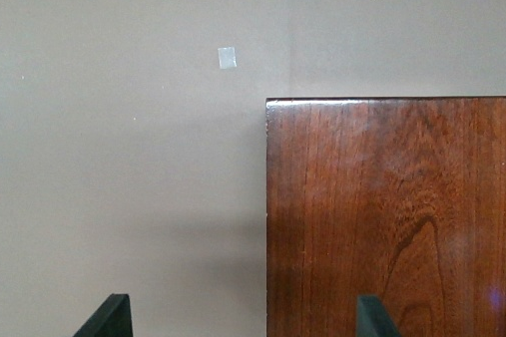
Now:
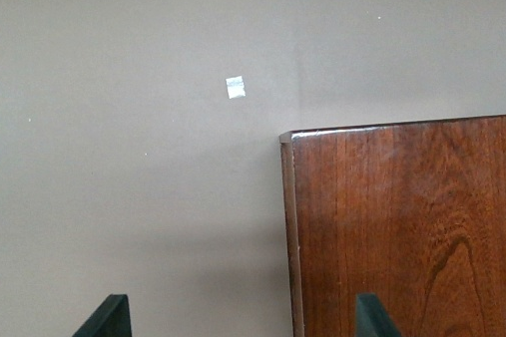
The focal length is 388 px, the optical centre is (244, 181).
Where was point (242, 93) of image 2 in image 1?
[233, 64]
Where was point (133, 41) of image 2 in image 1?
[128, 4]
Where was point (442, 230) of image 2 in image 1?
[410, 208]
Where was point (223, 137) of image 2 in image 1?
[211, 107]
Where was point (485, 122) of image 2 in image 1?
[462, 102]
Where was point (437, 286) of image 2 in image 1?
[401, 263]
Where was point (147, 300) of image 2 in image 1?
[128, 263]
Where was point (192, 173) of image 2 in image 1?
[178, 141]
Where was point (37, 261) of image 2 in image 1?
[24, 217]
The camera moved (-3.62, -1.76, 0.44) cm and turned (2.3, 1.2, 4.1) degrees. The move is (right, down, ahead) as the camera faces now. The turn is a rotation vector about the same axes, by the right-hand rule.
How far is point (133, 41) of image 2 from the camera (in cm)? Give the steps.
In image 1: (128, 4)
Lens distortion: small
With the camera's turn undone = (128, 4) rotated by (-2.3, -1.2, -4.1) degrees = (109, 30)
Disparity in x = 109 - 133 = -24 px
Pixels from centre = 109 - 244 = -135 px
Depth = (focal length × move right - pixels from centre × move ahead) / disparity = (388 × (-3.62) - (-135) × 0.44) / (-24) = (-1404.56 - (-59.4)) / (-24) = -1345.16 / (-24) = 56.0 cm
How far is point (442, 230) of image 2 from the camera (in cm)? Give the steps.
In image 1: (410, 208)
Lens distortion: small
With the camera's turn undone = (410, 208) rotated by (-2.3, -1.2, -4.1) degrees = (403, 212)
Disparity in x = 403 - 442 = -39 px
Pixels from centre = 403 - 244 = 159 px
Depth = (focal length × move right - pixels from centre × move ahead) / disparity = (388 × (-3.62) - 159 × 0.44) / (-39) = (-1404.56 - 69.96) / (-39) = -1474.52 / (-39) = 37.8 cm
